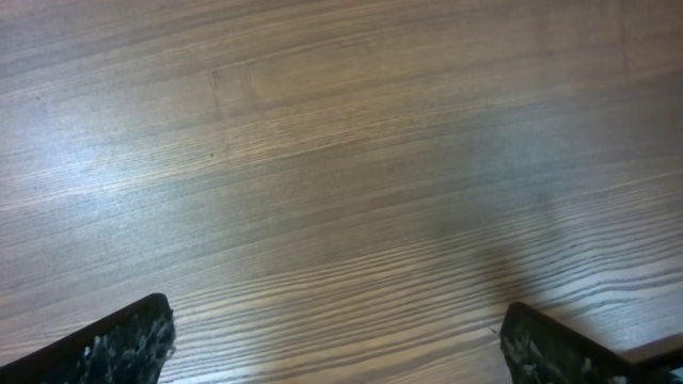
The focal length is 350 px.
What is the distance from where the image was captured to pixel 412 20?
382 millimetres

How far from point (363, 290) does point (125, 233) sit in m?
0.26

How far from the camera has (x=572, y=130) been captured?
0.41 m

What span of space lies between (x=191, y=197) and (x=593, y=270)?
476 millimetres

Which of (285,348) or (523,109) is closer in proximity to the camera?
(285,348)

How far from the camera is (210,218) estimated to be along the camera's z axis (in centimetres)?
36.1

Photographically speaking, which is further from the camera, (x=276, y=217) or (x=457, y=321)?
(x=457, y=321)

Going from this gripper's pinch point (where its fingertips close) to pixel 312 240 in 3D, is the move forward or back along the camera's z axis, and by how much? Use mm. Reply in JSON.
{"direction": "forward", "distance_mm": 280}

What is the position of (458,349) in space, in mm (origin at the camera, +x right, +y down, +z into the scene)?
(135, 182, 400)

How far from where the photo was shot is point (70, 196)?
34.4 centimetres

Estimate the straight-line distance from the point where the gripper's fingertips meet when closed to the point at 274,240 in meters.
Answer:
0.28

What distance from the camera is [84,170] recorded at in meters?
0.34

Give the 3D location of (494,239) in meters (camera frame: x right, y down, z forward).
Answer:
(0.177, 0.054, 0.401)

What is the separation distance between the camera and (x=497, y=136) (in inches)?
15.67

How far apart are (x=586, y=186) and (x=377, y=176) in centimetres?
25.9

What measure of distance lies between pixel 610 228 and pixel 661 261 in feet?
0.27

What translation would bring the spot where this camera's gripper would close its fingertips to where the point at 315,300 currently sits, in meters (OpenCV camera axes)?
(-0.028, 0.083, 0.282)

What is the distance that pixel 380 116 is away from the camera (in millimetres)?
380

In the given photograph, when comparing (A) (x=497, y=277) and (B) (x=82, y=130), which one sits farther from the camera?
(A) (x=497, y=277)

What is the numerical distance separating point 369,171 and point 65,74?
322 mm

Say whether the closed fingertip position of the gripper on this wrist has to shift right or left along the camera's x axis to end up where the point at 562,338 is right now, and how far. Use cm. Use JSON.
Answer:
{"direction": "right", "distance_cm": 4.7}

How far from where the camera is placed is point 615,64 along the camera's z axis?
41.4 cm

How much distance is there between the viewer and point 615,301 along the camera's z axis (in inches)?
16.69

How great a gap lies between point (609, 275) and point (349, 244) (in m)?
0.33

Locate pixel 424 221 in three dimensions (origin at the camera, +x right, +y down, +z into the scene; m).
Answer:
(0.092, 0.032, 0.390)
